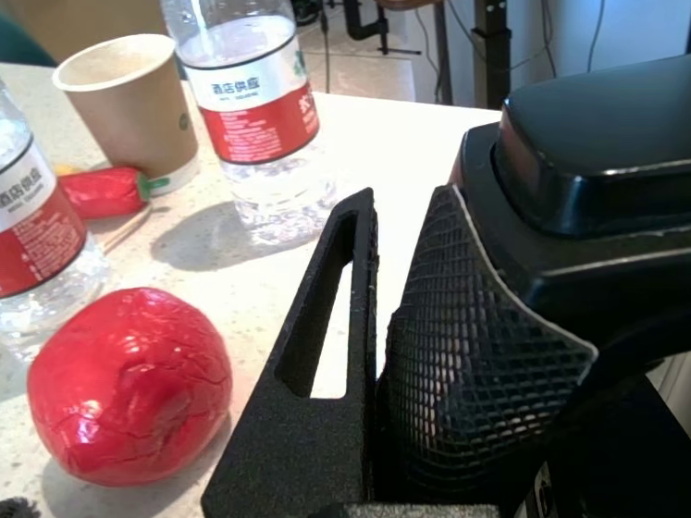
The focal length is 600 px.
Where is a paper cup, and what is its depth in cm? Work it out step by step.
Position in the image: (132, 112)
Endpoints: (106, 42), (152, 196)
Apparent span = √((152 − 106)² + (196 − 42)²) = 161 px
Real span ≈ 11.5 cm
Depth = focal length × real span ÷ apparent span = 600 × 11.5 ÷ 161 = 42.9 cm
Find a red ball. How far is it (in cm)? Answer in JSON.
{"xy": [128, 384], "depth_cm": 22.5}
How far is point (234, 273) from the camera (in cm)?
36.6
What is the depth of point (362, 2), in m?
0.994
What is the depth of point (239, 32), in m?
0.295
